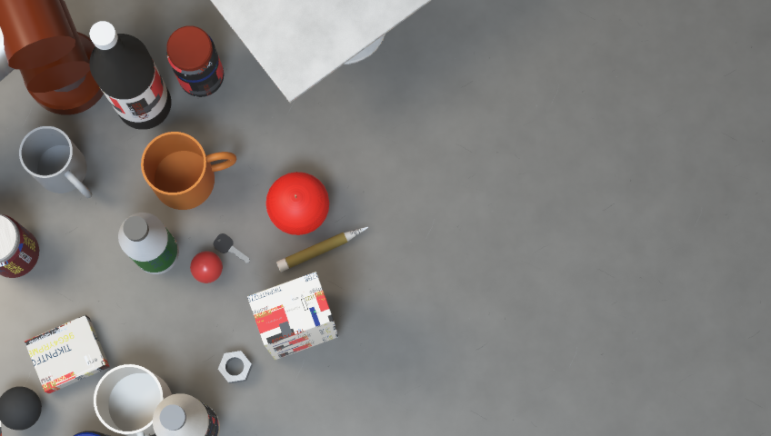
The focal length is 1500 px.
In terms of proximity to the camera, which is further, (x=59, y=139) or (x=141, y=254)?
(x=59, y=139)

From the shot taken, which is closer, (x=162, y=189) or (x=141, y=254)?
(x=141, y=254)

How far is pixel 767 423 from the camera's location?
1968mm

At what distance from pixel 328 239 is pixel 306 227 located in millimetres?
51

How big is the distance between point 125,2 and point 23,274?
40.5 centimetres

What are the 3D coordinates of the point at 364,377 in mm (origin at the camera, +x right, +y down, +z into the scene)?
(-28, 211, 1982)

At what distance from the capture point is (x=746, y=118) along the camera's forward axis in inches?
80.70

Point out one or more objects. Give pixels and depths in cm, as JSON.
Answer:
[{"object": "bottle", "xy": [185, 417], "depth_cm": 176.6}, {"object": "box", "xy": [66, 354], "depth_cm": 196.0}]

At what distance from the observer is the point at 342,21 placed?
1.918 meters

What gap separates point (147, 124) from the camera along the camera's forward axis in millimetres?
2030

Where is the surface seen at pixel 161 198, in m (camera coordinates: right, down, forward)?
(-0.297, -0.026, 1.986)

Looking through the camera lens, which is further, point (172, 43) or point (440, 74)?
point (440, 74)

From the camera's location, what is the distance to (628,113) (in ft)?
6.732

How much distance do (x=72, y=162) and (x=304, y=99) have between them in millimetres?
327

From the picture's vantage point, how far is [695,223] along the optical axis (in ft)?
6.630

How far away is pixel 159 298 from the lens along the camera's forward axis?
2.003 m

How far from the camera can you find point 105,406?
6.408 ft

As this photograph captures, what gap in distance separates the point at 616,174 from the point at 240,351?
0.561 meters
